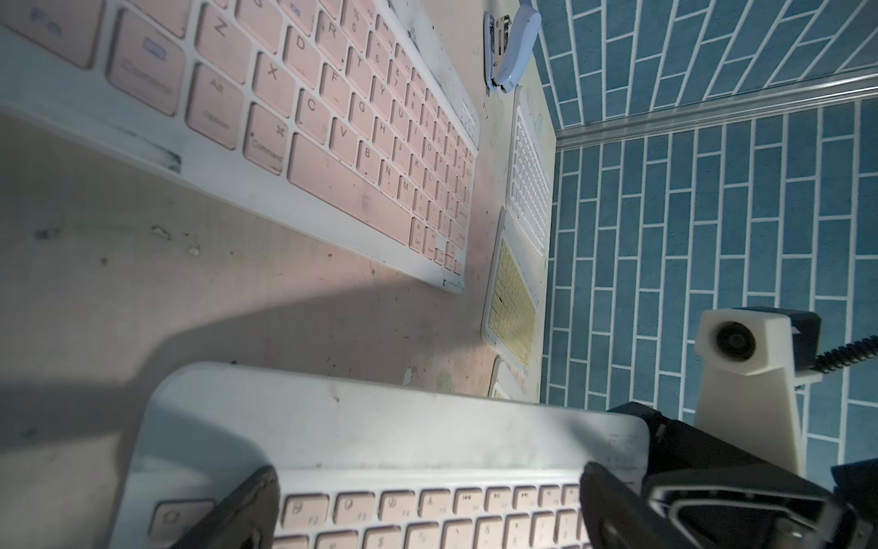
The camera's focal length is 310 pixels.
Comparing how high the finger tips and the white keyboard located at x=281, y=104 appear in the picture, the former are lower.
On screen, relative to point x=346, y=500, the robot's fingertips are higher.
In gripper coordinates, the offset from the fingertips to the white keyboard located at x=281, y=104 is 5.4 centimeters left, 9.5 centimeters up and 6.6 centimeters forward.
